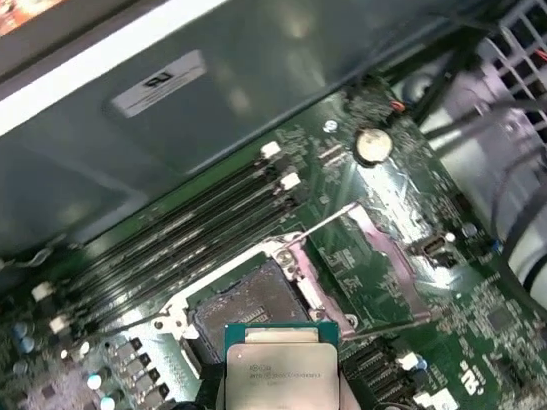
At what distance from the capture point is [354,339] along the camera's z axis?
224mm

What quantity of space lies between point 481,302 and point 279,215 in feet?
0.415

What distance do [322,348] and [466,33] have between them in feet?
0.708

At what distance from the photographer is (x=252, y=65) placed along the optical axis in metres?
0.152

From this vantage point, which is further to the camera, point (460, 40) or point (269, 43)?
point (460, 40)

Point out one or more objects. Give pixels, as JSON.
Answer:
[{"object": "slim wire lever", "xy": [325, 222]}]

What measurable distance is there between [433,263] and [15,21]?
30.2 centimetres

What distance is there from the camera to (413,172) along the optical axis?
9.33 inches

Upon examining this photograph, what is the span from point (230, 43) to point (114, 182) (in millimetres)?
85

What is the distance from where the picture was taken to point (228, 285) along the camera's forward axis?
0.225 meters

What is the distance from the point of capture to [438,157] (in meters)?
0.252

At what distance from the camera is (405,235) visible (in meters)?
0.232

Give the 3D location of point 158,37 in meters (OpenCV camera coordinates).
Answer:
(-0.025, -0.036, 0.086)

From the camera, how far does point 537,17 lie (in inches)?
8.17

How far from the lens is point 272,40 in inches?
5.67

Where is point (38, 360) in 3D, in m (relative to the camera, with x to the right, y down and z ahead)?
(-0.136, 0.090, 0.219)

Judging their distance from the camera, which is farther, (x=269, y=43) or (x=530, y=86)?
(x=530, y=86)

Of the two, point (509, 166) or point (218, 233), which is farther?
point (509, 166)
